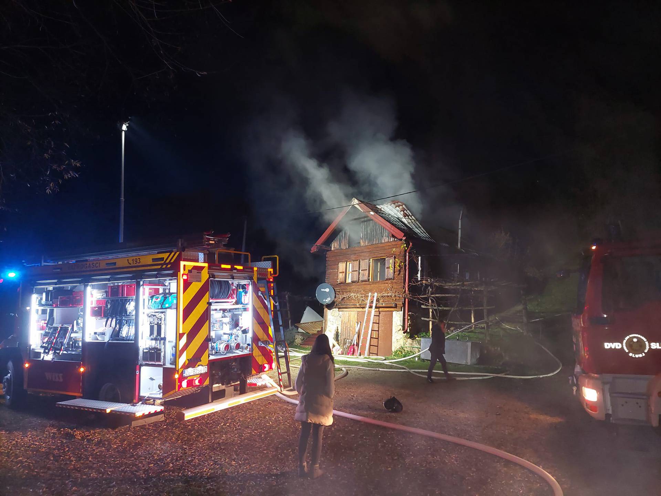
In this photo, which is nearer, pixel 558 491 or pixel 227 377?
pixel 558 491

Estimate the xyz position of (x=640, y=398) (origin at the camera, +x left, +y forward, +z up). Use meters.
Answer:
(-3.94, 5.33, -1.91)

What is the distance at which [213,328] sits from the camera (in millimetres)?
7875

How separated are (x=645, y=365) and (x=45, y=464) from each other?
25.5 feet

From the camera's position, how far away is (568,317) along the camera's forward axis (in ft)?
57.3

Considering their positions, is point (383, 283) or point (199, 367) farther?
point (383, 283)

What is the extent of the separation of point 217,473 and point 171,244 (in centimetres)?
364

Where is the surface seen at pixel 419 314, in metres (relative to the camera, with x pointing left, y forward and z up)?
(-3.98, 18.78, -2.98)

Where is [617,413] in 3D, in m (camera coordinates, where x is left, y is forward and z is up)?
(-3.71, 5.42, -2.14)

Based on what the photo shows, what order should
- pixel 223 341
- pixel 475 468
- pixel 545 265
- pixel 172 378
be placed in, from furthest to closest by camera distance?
pixel 545 265
pixel 223 341
pixel 172 378
pixel 475 468

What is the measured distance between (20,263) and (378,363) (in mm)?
11145

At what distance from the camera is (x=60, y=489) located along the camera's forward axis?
4.60 m

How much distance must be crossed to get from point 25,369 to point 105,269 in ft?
10.1

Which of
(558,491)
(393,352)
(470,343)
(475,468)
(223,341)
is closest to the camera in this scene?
(558,491)

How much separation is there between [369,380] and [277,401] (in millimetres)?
3646

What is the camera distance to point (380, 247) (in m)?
20.1

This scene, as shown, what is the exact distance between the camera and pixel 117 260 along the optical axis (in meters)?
7.48

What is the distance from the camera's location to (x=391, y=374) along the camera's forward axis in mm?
12898

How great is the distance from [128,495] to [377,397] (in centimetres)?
589

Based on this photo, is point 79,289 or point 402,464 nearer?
point 402,464

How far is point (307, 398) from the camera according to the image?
4910 mm

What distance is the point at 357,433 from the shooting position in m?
6.62

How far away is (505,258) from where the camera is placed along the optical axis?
26422mm
